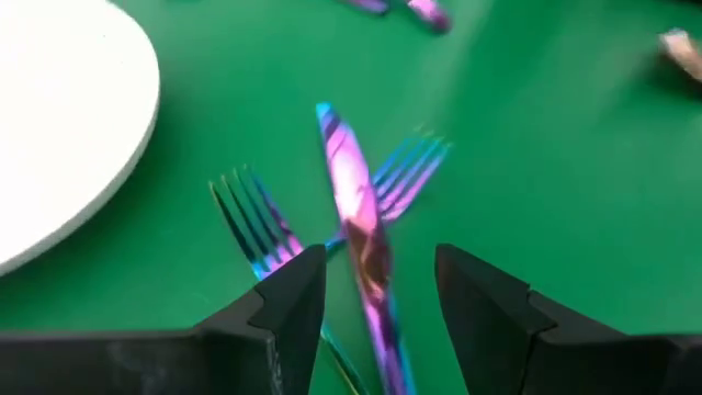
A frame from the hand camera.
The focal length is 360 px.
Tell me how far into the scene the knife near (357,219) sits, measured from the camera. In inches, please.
6.8
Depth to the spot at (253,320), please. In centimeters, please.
6.0
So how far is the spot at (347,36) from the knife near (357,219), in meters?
0.146
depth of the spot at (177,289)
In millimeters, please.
157
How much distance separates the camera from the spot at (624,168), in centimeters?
20.3
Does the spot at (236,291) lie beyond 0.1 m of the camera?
yes
